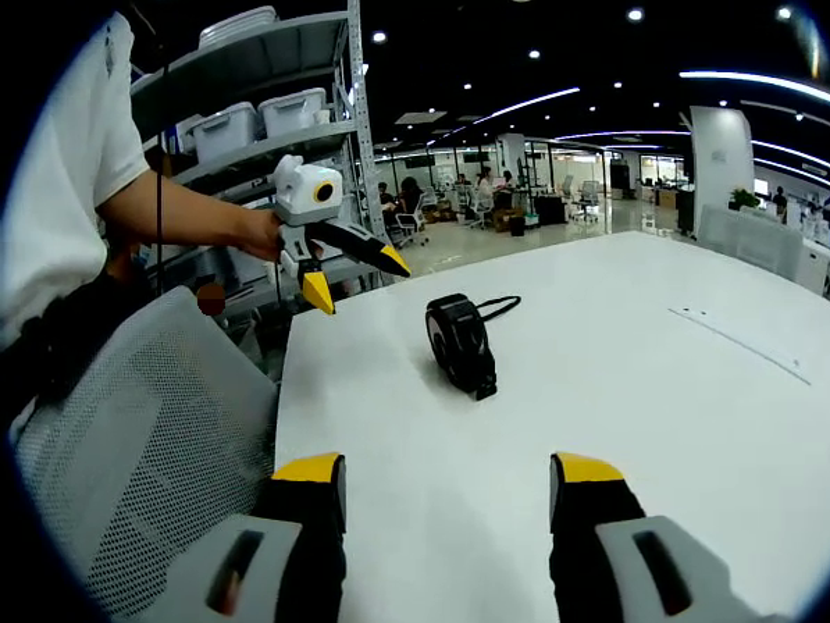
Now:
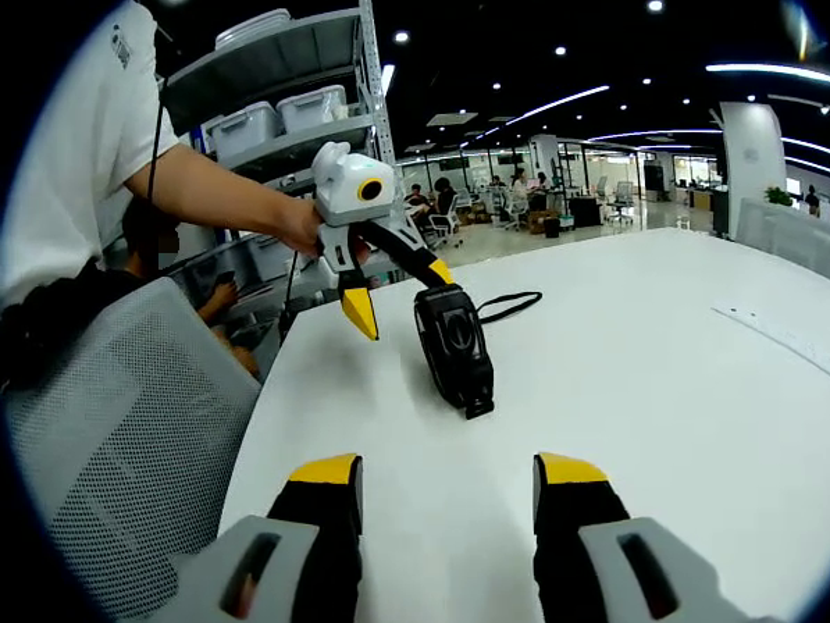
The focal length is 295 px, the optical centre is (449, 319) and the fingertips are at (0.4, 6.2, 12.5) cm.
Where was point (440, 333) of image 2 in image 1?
[455, 334]
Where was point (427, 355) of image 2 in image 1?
[437, 352]
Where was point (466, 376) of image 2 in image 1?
[475, 367]
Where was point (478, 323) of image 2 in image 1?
[483, 326]
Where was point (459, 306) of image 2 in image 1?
[468, 313]
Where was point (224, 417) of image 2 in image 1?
[248, 421]
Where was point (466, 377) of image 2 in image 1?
[475, 368]
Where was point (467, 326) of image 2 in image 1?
[476, 329]
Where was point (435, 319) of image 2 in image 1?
[451, 323]
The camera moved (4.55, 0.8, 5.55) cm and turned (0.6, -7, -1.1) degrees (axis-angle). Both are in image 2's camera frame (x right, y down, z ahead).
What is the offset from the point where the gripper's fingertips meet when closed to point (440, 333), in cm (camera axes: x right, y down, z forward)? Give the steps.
Match in image 1: (455, 334)
Lens distortion: small
Without the rotation = (455, 334) rotated by (-0.6, 7, 1.1) degrees = (491, 338)
Shift in x = 491 − 440 = 51 px
Pixels from centre = 491 − 449 = 42 px
Depth = (focal length × move right − pixels from centre × move ahead) ÷ shift = (295 × 4.55 − 42 × 5.55) ÷ 51 = (1342.25 − 233.1) ÷ 51 = 1109.15 ÷ 51 = 21.7 cm
Right of the camera = (x − centre x) × depth ÷ focal length = (440 − 449) × 21.7 ÷ 295 = -0.7 cm
Down from the camera = (y − centre y) × depth ÷ focal length = (333 − 319) × 21.7 ÷ 295 = 1.0 cm
Offset = (right, down, depth) − fingertips = (-0.7, 1.0, 21.7) − (0.4, 6.2, 12.5) = (-1.1, -5.2, 9.2) cm
Between the fingers? no
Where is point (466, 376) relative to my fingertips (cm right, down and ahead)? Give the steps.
Match in image 1: (475, 367)
Lens distortion: small
Without the rotation = (475, 367) rotated by (-0.6, 7, 1.1) degrees = (511, 372)
Shift in x = 511 − 466 = 45 px
Pixels from centre = 511 − 449 = 62 px
Depth = (focal length × move right − pixels from centre × move ahead) ÷ shift = (295 × 4.55 − 62 × 5.55) ÷ 45 = (1342.25 − 344.1) ÷ 45 = 998.15 ÷ 45 = 22.2 cm
Right of the camera = (x − centre x) × depth ÷ focal length = (466 − 449) × 22.2 ÷ 295 = 1.3 cm
Down from the camera = (y − centre y) × depth ÷ focal length = (376 − 319) × 22.2 ÷ 295 = 4.3 cm
Offset = (right, down, depth) − fingertips = (1.3, 4.3, 22.2) − (0.4, 6.2, 12.5) = (0.9, -1.9, 9.7) cm
Between the fingers? no
